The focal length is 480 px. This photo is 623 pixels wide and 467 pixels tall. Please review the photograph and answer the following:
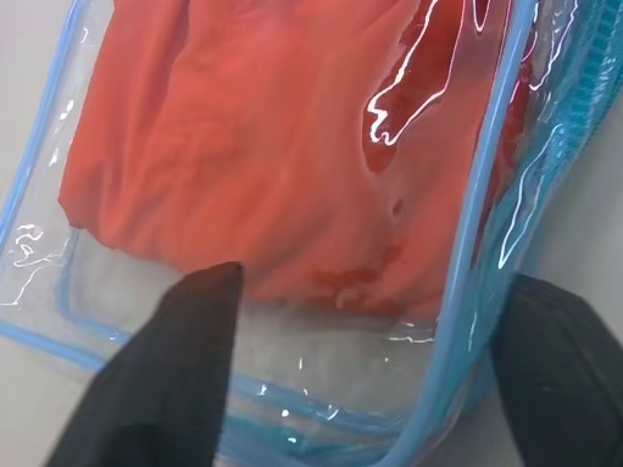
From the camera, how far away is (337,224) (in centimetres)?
10.8

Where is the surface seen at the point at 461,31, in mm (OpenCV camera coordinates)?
(30, -41, 96)

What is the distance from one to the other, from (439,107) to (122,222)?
0.346 ft

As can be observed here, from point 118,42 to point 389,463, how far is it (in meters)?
0.151

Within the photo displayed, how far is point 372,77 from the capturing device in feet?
0.342

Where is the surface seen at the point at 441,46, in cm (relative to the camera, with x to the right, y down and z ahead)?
(2.6, -3.8, 9.8)

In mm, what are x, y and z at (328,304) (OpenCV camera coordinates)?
(4, 18, 118)

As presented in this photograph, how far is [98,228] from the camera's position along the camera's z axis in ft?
0.538

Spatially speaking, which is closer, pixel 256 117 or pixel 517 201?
pixel 517 201

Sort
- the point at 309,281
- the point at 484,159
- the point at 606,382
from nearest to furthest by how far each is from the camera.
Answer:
the point at 606,382 < the point at 484,159 < the point at 309,281

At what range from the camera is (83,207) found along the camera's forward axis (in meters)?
0.164

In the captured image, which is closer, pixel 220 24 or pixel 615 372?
pixel 615 372

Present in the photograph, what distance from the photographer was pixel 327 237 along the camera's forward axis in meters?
0.110

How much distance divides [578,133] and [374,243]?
4.6 cm

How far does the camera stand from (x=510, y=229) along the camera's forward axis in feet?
0.288

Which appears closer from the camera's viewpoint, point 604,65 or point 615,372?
point 615,372

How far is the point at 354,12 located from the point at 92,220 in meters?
0.110

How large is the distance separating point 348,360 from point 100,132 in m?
0.109

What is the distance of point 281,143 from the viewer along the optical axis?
0.122 m

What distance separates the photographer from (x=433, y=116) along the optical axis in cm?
9.8

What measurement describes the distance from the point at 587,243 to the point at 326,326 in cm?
6.4

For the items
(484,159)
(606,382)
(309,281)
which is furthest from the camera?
(309,281)

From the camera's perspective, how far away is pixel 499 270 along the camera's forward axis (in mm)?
83
